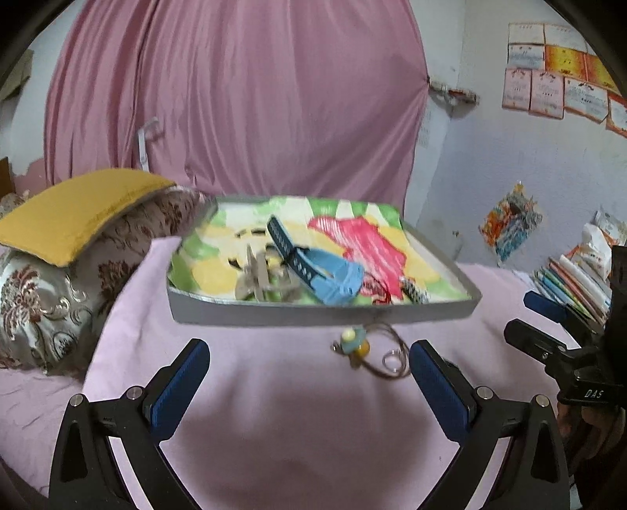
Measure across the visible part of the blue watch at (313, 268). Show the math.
True size ~ 8.5 cm
Endpoints: (276, 247), (357, 293)
Size in the image = sqrt((357 - 276)**2 + (293 - 247)**2) = 93 px
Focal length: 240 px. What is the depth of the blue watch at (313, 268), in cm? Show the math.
Depth = focal length * true size / size in the image = 240 * 8.5 / 93 = 21.9 cm
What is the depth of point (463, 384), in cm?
6.6
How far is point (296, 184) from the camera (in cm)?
126.2
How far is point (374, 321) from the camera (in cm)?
21.9
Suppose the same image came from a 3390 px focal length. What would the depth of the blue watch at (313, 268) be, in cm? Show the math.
Depth = focal length * true size / size in the image = 3390 * 8.5 / 93 = 309.8 cm
